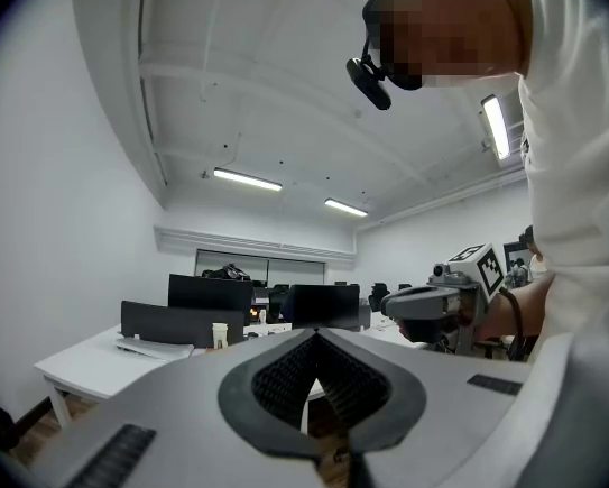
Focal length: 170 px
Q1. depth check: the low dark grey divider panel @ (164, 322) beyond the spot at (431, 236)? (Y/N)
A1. N

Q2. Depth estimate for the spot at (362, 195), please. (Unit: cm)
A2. It's roughly 419.1 cm from the lens.

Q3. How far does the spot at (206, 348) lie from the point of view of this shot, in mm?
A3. I'd estimate 944 mm.

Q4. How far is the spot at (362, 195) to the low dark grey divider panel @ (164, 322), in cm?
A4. Around 448.0 cm.

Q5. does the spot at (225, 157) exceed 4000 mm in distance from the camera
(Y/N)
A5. N

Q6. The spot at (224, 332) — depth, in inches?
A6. That's 36.5 in.

